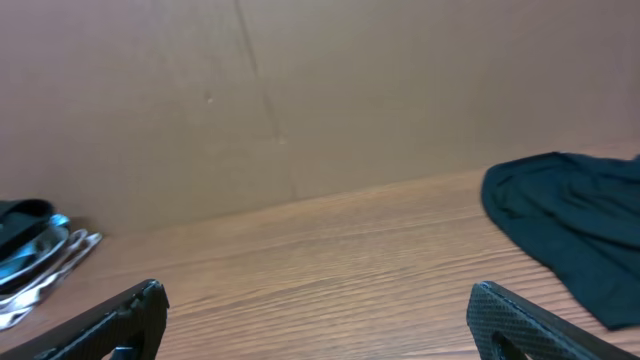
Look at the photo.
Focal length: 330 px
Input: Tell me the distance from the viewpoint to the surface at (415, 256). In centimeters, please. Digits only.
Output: 41.7
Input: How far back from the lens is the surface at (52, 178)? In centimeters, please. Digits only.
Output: 66.6
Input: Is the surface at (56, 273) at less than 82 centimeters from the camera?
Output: yes
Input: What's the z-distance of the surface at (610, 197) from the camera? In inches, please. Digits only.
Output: 16.2
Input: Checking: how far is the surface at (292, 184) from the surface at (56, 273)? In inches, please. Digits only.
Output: 18.1
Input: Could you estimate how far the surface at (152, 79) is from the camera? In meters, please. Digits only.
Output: 0.570
